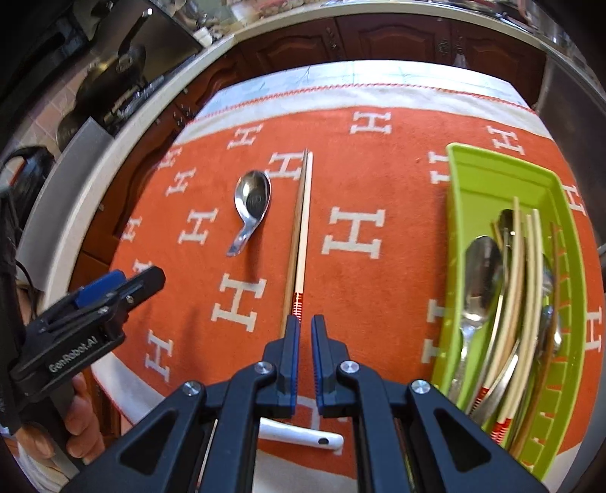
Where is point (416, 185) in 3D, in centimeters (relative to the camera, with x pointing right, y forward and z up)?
(10.0, 18.0, 6.7)

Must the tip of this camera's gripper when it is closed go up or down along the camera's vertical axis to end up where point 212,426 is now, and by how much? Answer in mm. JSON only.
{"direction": "down", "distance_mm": 22}

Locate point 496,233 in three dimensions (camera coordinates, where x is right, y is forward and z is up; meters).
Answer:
(0.153, 0.136, 0.022)

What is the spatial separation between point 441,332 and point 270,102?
1.253ft

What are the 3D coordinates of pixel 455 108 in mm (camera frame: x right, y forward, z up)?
(197, 202, 198)

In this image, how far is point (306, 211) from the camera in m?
0.199

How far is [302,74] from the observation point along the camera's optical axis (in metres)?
0.340

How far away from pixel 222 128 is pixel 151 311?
29.7cm

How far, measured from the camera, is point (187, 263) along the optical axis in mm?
227

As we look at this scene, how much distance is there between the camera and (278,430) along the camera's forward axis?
0.425 feet

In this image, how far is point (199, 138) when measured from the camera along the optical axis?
0.337 meters

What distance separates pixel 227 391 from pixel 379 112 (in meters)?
0.302

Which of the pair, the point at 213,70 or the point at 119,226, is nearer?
the point at 119,226

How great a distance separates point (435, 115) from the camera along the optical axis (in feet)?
0.674

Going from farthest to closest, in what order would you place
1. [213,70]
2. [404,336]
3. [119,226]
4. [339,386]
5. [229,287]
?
1. [213,70]
2. [119,226]
3. [229,287]
4. [404,336]
5. [339,386]

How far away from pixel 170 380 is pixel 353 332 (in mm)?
183

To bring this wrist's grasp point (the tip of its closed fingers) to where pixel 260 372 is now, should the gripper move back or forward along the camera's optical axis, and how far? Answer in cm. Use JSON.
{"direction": "back", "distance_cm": 5.4}

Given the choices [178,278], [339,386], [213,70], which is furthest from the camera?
[213,70]

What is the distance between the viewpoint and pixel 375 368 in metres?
0.140

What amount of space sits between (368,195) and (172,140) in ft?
1.686

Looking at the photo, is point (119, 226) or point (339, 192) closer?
point (339, 192)

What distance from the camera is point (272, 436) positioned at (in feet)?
0.420

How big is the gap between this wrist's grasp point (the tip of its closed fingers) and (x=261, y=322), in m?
0.060

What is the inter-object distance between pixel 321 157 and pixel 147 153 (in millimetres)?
421

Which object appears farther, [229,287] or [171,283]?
[171,283]

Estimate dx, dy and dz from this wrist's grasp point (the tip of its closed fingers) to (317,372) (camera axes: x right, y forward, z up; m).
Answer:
(0.004, -0.051, -0.004)

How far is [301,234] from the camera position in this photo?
0.191 meters
